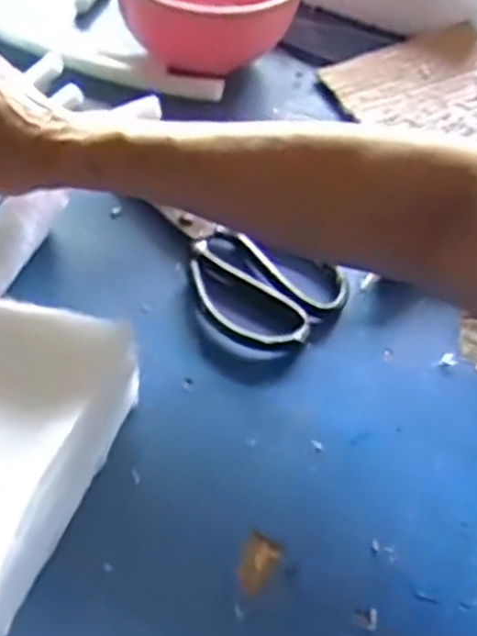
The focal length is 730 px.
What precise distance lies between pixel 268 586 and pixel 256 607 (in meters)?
0.012

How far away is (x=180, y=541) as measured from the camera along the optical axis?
1.168 feet

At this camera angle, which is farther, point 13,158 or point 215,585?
point 13,158

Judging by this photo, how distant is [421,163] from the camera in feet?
1.188

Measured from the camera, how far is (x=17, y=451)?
0.330 meters

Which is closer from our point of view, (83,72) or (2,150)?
(2,150)

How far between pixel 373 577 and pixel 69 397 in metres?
0.175

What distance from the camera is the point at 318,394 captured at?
421 mm

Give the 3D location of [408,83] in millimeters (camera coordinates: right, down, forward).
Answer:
(131, -182, 606)

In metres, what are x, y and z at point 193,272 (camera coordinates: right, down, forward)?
(-0.029, -0.028, 0.461)

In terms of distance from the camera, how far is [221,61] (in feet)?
1.890

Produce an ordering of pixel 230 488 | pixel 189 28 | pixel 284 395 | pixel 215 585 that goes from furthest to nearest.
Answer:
1. pixel 189 28
2. pixel 284 395
3. pixel 230 488
4. pixel 215 585

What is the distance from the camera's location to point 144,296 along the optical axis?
0.454 meters

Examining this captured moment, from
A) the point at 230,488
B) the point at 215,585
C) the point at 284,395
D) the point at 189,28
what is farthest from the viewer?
the point at 189,28

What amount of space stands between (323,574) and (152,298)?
194mm

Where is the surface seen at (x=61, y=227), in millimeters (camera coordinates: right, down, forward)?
(-118, -60, 482)

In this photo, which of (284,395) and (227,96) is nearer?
(284,395)

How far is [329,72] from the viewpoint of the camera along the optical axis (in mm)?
612

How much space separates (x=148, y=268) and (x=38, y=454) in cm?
17.1

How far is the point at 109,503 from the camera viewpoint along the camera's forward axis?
36.4 cm

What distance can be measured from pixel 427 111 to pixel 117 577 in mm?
428

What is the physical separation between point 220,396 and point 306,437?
53 mm

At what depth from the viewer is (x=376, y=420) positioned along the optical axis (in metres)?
0.417
